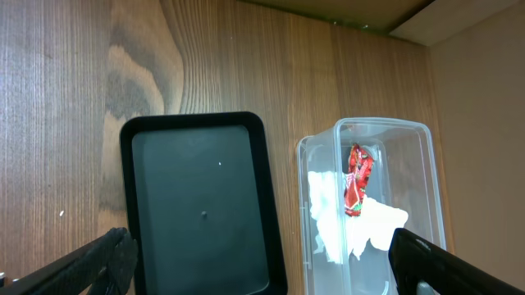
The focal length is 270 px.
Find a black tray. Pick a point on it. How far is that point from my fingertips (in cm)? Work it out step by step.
Where the fingertips would meet: at (260, 241), depth ≈ 9.5 cm
Black tray: at (201, 203), depth ≈ 37.3 cm
Forward = object depth - fingertip depth = 37.3 - 9.5 = 27.8 cm
Right of the fingertips ≈ -8.5 cm
Down from the fingertips ≈ 4.5 cm
Straight-line distance = √(forward² + right² + down²) = √(27.8² + (-8.5)² + 4.5²) = 29.4 cm
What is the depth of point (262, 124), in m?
0.410
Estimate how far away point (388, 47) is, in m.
0.562
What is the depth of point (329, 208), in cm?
39.5
